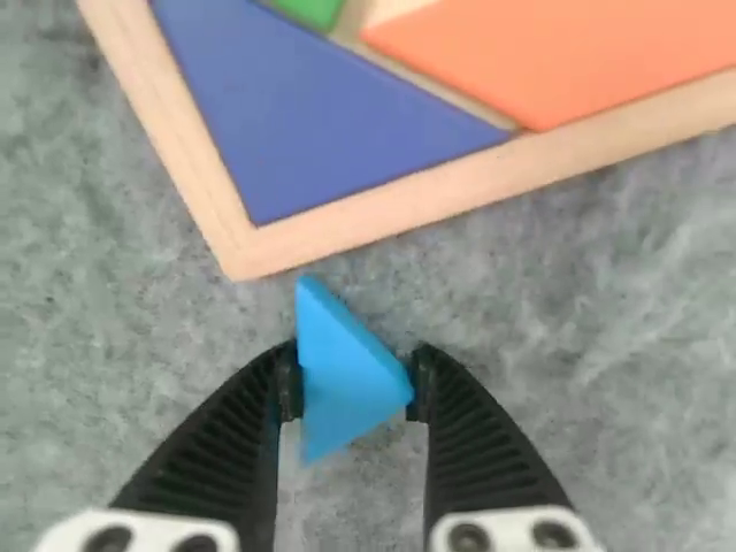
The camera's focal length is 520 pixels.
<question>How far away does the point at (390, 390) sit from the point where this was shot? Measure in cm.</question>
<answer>Roughly 11.2 cm.</answer>
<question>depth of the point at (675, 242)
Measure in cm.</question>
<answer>Roughly 11.2 cm.</answer>
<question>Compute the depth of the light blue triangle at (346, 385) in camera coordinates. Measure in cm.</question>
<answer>Roughly 11.2 cm.</answer>
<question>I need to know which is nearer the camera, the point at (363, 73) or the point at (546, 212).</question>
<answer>The point at (363, 73).</answer>
